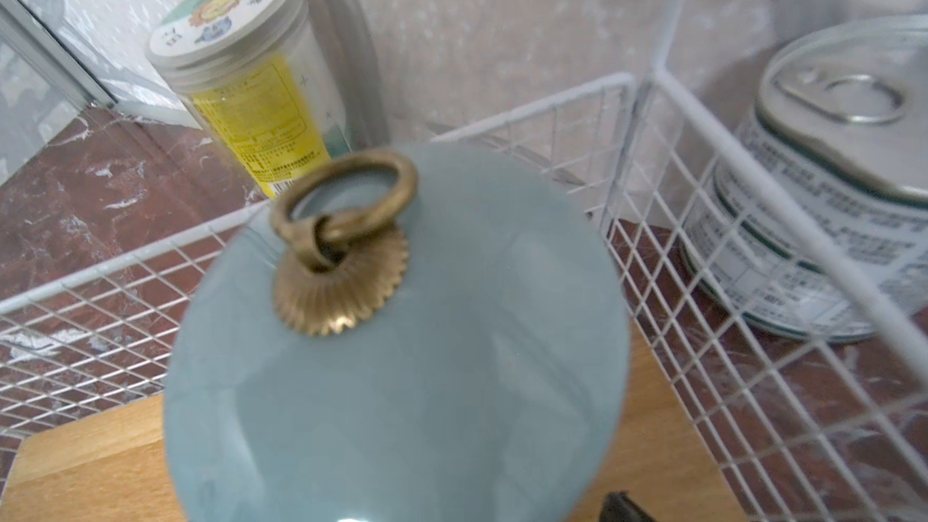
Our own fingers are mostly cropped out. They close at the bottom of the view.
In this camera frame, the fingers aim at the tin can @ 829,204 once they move up.
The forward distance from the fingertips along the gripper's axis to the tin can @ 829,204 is 4 cm.
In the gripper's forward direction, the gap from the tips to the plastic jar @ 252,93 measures 14 cm.
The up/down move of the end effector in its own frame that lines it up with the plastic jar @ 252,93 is 10 cm up.
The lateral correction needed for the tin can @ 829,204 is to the right.
